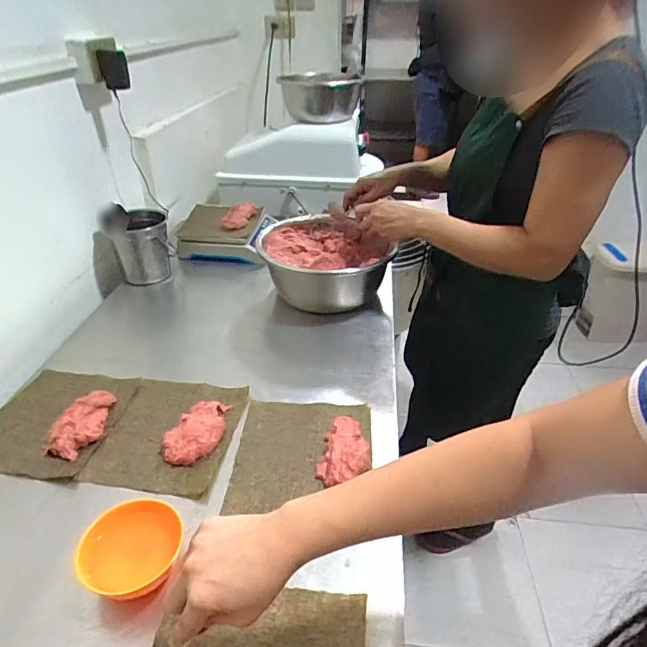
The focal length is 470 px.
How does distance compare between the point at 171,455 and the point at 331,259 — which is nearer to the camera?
the point at 171,455

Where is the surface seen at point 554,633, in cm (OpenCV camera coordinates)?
(58.4, 78.4, 118.4)

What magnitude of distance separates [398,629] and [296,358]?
0.461 meters

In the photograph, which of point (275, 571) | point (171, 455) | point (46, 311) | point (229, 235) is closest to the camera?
point (275, 571)

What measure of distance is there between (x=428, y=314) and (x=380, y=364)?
1.180 feet

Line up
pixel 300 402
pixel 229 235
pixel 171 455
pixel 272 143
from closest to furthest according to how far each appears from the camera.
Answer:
pixel 171 455 → pixel 300 402 → pixel 229 235 → pixel 272 143

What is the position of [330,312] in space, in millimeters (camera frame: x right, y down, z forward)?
(14, -22, 959)

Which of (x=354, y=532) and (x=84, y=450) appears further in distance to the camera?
(x=84, y=450)

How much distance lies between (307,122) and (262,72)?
3.007 feet

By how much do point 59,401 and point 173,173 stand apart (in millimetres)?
1047

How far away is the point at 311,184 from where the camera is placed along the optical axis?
1478 millimetres

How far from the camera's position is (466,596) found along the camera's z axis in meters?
1.236

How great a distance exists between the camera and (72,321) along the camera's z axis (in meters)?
0.971

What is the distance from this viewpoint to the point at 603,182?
0.705 metres

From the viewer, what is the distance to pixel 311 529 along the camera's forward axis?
0.368 m

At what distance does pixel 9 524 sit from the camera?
1.838ft

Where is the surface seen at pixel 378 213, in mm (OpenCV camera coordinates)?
(104, -205, 875)

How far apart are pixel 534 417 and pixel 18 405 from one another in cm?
73.1

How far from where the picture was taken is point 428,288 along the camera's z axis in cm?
104.7

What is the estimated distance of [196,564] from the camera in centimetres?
36.4

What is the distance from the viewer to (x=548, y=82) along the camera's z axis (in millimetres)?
927

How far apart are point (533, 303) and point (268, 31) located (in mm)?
1828

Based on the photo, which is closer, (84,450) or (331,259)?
(84,450)
